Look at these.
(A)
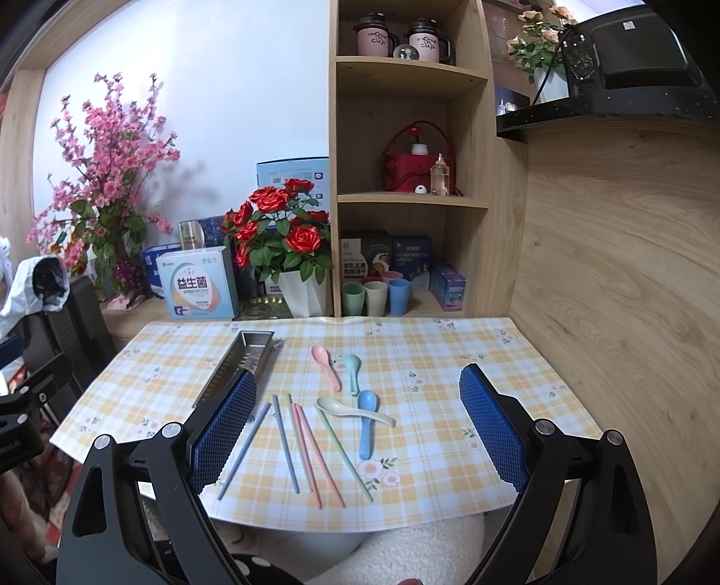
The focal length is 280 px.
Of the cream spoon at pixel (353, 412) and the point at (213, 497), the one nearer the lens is the point at (213, 497).
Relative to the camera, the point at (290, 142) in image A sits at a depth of 91.5 centimeters.
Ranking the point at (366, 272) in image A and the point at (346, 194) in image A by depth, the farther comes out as the point at (366, 272) in image A.
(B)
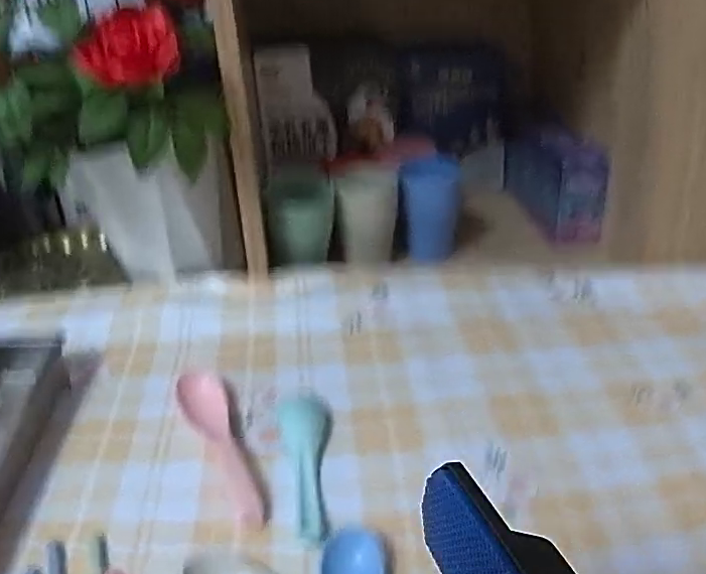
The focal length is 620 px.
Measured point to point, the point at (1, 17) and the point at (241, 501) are 40.4 centimeters apart.
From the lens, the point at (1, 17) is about 39.7 centimeters away.
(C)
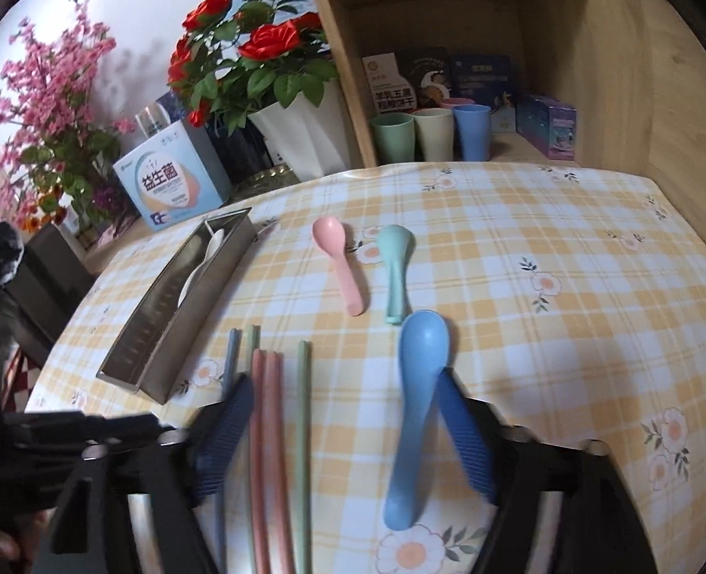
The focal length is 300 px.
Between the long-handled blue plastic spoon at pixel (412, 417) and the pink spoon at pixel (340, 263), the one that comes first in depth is the long-handled blue plastic spoon.
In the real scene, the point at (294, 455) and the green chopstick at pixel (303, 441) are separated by 1.3 centimeters, point to point.
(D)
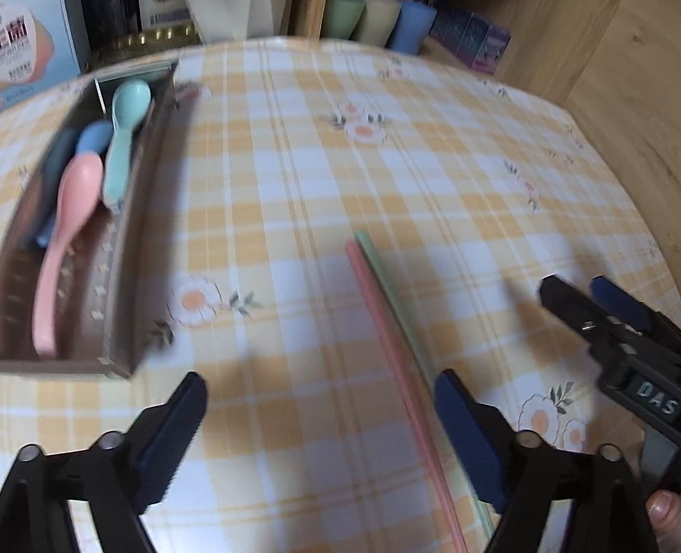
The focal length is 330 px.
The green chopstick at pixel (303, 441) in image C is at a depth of 18.3 centimeters.
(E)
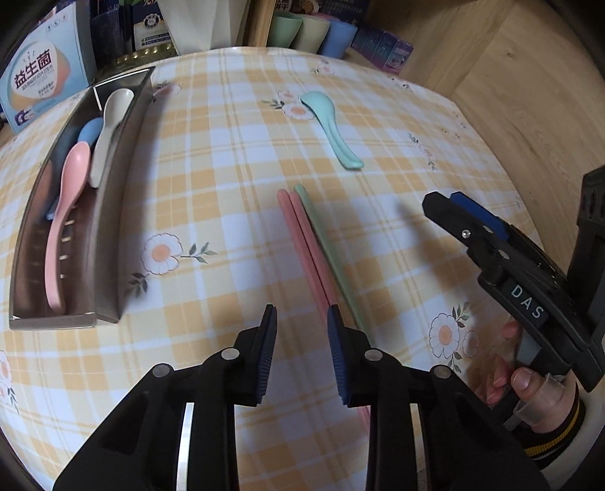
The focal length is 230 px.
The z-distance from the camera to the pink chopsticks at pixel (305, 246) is 16.4 centimeters.
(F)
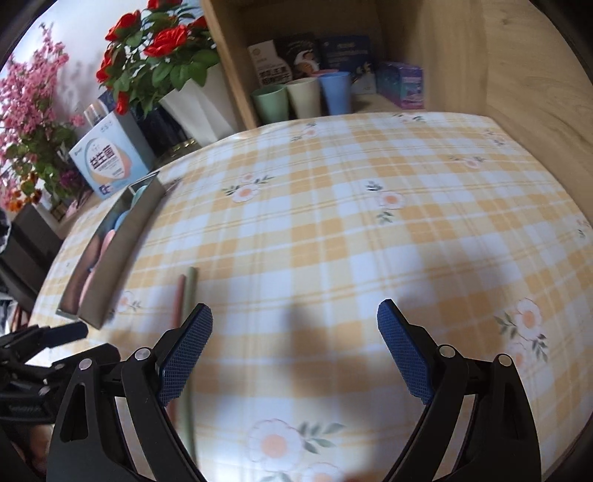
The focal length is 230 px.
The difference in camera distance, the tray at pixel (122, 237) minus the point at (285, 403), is 13.6 centimeters.
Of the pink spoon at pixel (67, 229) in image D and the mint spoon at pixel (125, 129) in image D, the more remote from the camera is the mint spoon.
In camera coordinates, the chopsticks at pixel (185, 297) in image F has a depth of 19.9 centimeters.
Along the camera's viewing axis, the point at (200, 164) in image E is 17.3 centimeters out.
